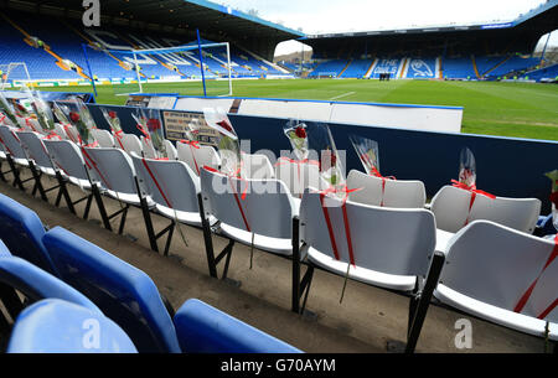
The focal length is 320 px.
> depth from camera for the folding seat at (373, 249)
[millimetres] No need to be exact.
982
> what depth is the red ribbon at (345, 221) at
[millimetres] No need to be exact.
971
> How far is the blue stadium seat at (114, 290) from where the picture was taken, in millimetres? No need to be exact.
642
> what's the gap in depth from the spot at pixel (460, 265) to the spot at pixel (349, 296)
[millimetres] No need to be exact.
496
> What distance separates the spot at pixel (516, 208) from the camera, in millimetres? No need to be exact.
1094
> Report the depth value at the spot at pixel (325, 307). [millimetres] No need to be exact.
1334
